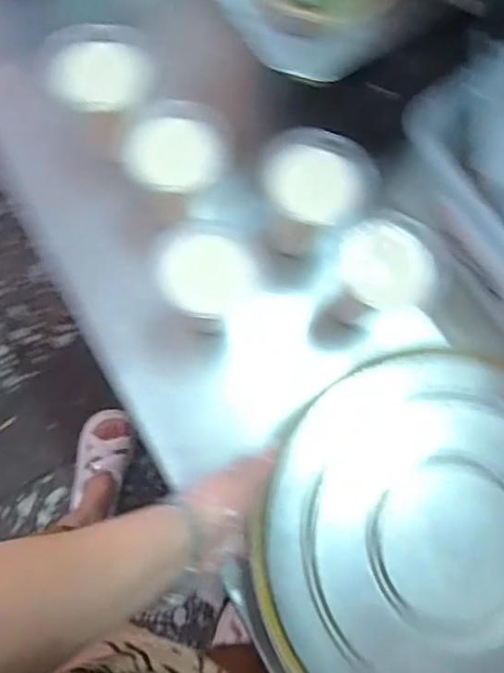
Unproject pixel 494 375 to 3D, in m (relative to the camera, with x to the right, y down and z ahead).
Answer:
(0.239, 0.038, 0.593)

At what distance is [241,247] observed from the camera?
63.3 cm

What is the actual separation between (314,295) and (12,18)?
53.2 centimetres

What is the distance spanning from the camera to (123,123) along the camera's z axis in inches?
21.46

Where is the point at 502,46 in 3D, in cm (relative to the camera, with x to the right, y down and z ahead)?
(22.7, -26.2, 53.1)

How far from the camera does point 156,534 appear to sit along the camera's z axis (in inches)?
17.06

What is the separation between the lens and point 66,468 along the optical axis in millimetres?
1353

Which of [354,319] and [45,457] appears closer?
[354,319]

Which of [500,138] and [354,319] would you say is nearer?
[500,138]

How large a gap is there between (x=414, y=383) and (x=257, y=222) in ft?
0.758

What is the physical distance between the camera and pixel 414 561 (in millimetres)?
558

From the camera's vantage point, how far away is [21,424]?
1.362 meters

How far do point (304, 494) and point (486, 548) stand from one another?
0.173 metres

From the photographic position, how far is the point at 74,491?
127.9cm

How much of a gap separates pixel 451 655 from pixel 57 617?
0.355 m

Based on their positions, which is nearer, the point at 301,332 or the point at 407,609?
the point at 407,609

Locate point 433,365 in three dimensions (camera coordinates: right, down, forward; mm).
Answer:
(181, 29, 598)

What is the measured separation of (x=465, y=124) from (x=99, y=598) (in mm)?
479

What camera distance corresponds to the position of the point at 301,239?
63.4cm

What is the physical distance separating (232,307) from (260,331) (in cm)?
4.2

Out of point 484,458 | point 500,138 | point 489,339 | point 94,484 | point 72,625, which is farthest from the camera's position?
point 94,484

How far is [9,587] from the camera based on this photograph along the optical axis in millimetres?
334

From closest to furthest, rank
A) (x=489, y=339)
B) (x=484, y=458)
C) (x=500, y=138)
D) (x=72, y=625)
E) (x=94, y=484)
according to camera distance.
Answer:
1. (x=72, y=625)
2. (x=500, y=138)
3. (x=484, y=458)
4. (x=489, y=339)
5. (x=94, y=484)
